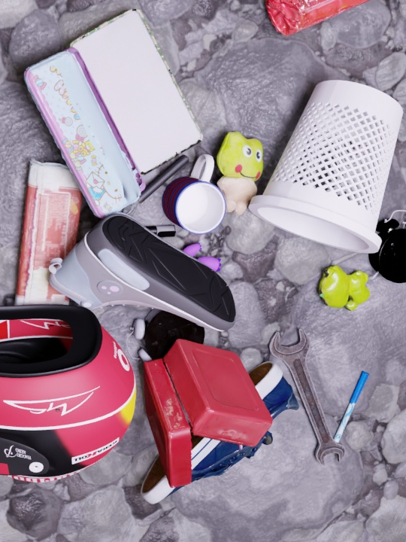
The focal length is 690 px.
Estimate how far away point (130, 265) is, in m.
0.922
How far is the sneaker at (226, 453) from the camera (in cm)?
109.6
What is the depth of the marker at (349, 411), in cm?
120.0
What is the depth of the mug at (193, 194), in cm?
99.7
